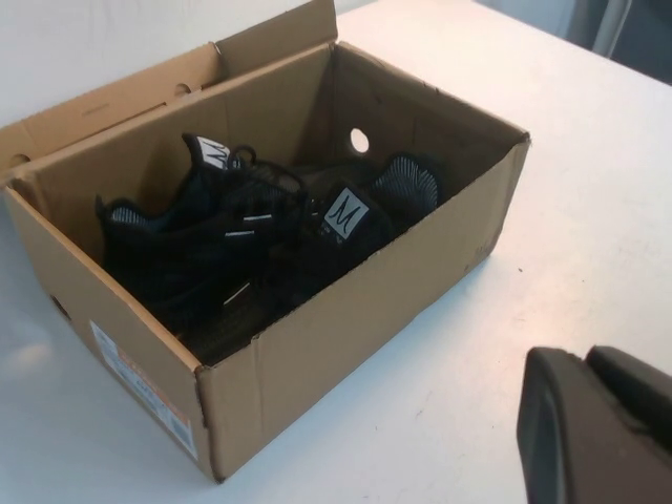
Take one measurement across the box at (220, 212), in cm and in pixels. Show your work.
Real size ≈ 33.1 cm
Opposite edges: (78, 334), (392, 66)
Size in pixels = √((392 − 78)² + (334 − 66)²) = 413 px
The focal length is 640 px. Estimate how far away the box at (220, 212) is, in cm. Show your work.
Distance from the camera = focal length × real size / size in pixels = 640 × 33.1 / 413 = 51.3 cm
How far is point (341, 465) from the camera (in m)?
0.426
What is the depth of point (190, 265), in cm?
47.0
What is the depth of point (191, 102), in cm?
50.0
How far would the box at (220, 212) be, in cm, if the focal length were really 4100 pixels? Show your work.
Distance from the camera = focal length × real size / size in pixels = 4100 × 33.1 / 413 = 328.6 cm
